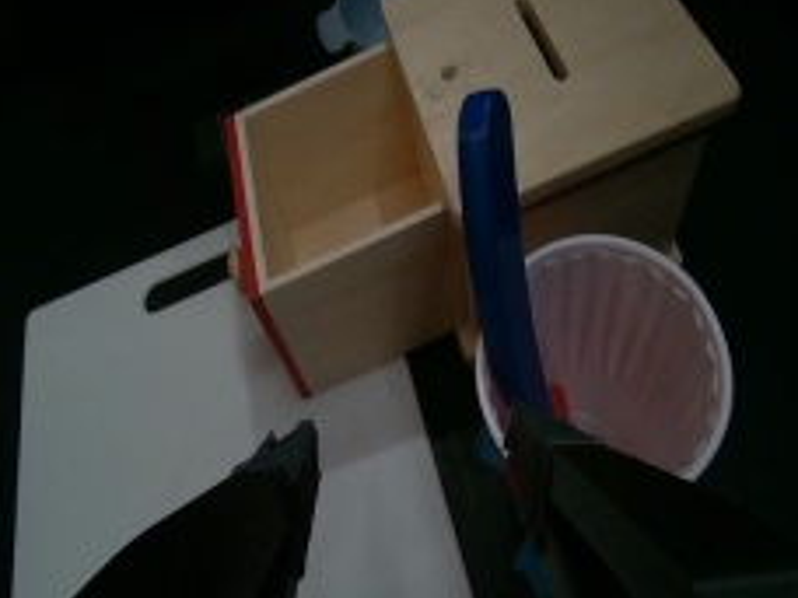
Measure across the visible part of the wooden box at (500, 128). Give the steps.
Actual size: about 24.9 cm
Edges: (241, 232), (709, 45)
Size in pixels = sqrt((709 - 241)^2 + (232 - 45)^2) = 504 px
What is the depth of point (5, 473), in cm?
37.8
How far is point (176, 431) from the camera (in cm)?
36.8
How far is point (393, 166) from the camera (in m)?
0.39
